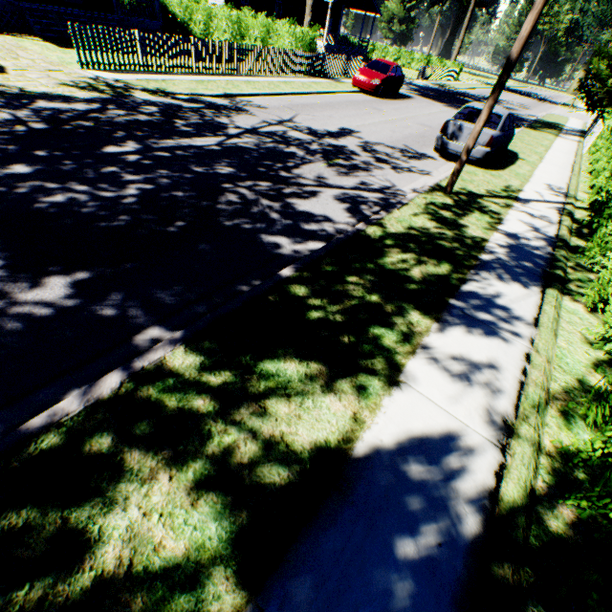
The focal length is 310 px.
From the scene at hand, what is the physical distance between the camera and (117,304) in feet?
11.7

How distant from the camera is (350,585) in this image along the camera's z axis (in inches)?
80.1

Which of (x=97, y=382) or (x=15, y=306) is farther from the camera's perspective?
(x=15, y=306)

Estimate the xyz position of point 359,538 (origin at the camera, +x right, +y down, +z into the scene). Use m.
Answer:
(0.39, 1.70, 2.23)

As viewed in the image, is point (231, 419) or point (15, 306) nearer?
point (231, 419)

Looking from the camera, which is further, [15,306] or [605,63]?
[605,63]

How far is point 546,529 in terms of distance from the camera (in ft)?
8.49

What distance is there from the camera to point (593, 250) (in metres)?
6.09

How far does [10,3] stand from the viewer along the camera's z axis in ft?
44.7

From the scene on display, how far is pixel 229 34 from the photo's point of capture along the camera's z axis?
20656 millimetres

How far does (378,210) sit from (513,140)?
14008 mm

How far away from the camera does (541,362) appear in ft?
12.8

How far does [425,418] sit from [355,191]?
18.7 feet

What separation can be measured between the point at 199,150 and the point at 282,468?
746 cm

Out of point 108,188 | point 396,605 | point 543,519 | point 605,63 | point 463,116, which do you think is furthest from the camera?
point 605,63

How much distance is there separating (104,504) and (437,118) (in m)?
20.8

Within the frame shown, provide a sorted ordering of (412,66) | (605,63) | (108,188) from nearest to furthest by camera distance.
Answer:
(108,188) → (605,63) → (412,66)

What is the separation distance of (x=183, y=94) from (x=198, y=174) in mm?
6786

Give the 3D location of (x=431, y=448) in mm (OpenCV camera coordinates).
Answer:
(1162, 1321, 2828)

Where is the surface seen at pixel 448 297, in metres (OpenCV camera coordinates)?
(2.15, -0.12, 4.59)

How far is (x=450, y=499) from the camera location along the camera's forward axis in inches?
99.8

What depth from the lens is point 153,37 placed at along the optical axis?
12.1 m

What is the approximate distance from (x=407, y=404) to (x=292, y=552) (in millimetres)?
1671
